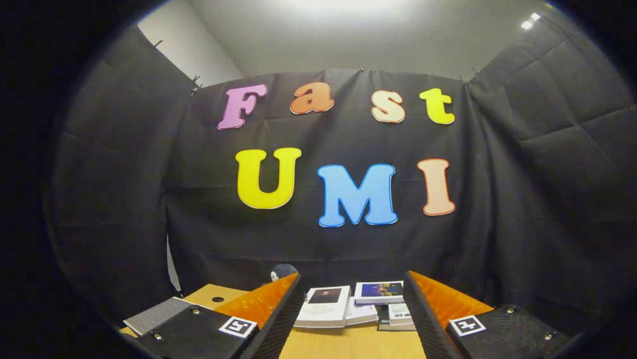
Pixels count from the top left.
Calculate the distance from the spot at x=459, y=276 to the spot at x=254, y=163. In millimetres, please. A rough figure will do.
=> Best guess: 1174 millimetres.
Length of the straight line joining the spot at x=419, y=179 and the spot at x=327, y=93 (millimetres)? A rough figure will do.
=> roughly 714 millimetres
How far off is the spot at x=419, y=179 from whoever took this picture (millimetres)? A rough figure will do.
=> It's 881 millimetres away.
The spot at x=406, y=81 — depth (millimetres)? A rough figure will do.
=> About 1018 millimetres.
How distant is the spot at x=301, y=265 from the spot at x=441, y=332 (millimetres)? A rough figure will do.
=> They're about 904 millimetres apart.
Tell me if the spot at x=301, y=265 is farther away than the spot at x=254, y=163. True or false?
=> False
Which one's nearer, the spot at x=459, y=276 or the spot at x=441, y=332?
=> The spot at x=441, y=332, it seems.
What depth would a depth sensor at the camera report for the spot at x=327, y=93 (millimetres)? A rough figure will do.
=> 1056 millimetres.
